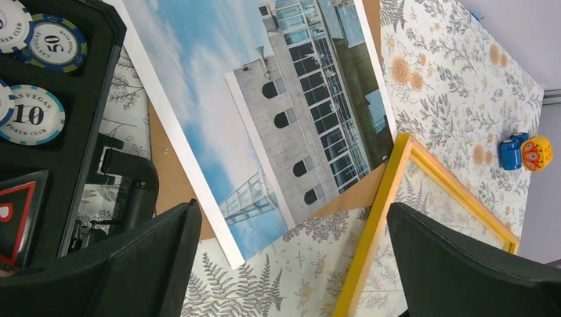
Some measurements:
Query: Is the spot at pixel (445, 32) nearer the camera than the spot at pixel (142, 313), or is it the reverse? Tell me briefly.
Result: Looks like the spot at pixel (142, 313).
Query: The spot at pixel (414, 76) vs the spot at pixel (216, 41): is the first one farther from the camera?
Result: Yes
